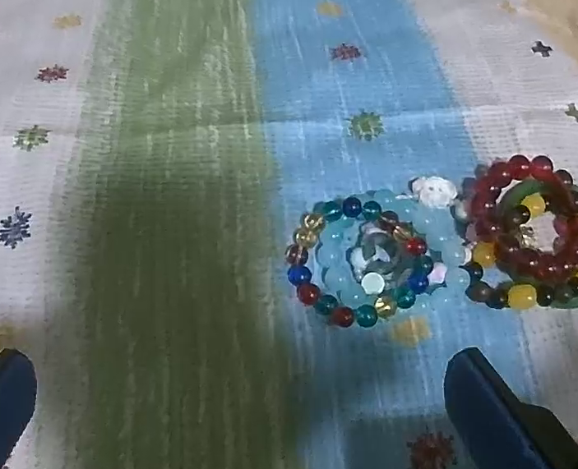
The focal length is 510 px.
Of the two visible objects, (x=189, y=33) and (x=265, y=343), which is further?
(x=189, y=33)

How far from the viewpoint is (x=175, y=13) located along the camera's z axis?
0.316 m

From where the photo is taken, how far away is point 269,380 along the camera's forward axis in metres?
0.200

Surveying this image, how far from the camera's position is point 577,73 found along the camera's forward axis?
0.985 feet

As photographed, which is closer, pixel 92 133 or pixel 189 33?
pixel 92 133

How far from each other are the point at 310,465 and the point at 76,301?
123 mm

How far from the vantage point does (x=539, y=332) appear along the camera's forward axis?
0.709 feet

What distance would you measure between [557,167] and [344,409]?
0.180 metres

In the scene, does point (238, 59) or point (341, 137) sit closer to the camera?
point (341, 137)

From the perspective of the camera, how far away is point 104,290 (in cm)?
21.4

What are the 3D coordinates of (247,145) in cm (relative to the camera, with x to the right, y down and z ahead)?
(-2.2, -4.7, 26.2)

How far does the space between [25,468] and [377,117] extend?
0.247 meters

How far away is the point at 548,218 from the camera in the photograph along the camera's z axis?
243 millimetres

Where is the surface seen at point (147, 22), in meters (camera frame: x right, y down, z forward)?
(-0.094, -0.144, 0.311)

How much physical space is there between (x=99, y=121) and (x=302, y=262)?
0.139 m

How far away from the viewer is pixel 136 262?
0.223m

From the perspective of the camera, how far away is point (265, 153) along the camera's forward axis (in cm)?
26.0

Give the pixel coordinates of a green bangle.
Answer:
(547, 238)
